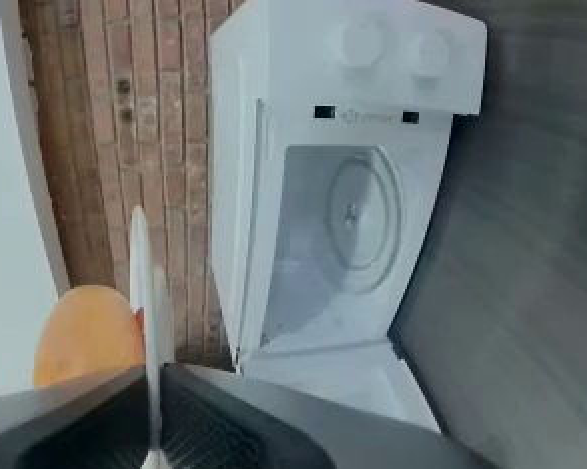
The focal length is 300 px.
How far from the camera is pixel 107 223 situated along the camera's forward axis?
717mm

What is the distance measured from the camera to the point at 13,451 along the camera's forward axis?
3.6cm

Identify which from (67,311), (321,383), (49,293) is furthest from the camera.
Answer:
(49,293)

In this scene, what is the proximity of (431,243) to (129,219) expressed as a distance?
696 mm

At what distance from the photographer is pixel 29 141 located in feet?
1.541

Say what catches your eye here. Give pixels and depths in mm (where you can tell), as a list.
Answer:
- empty microwave (365, 111): 306 mm
- food (83, 333)
- plate (139, 295)

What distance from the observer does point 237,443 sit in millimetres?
74

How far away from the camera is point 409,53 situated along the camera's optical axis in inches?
10.06

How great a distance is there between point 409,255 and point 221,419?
0.407 m

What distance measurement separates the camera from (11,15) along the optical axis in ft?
1.115

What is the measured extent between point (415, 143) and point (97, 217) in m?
0.748

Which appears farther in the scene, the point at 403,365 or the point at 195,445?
the point at 403,365

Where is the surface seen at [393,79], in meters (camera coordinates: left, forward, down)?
(-0.095, 0.264, -0.131)

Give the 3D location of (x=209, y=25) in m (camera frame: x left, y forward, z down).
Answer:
(0.154, 0.586, -0.475)

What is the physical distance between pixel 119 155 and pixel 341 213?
0.535 meters

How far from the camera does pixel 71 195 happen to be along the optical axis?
64.0cm

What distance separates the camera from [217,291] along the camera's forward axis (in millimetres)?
954

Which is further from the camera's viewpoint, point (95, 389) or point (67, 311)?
point (67, 311)
